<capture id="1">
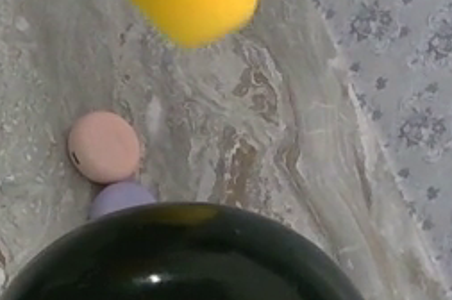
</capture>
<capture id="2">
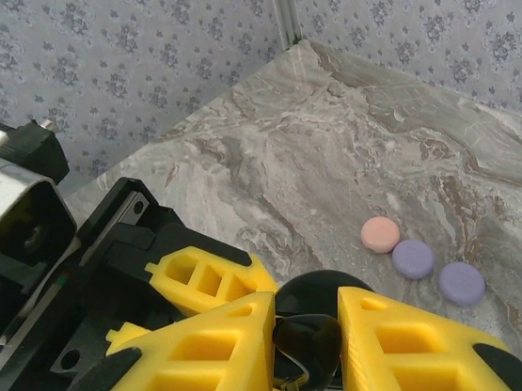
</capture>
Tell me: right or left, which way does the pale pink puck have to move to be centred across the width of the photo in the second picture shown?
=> left
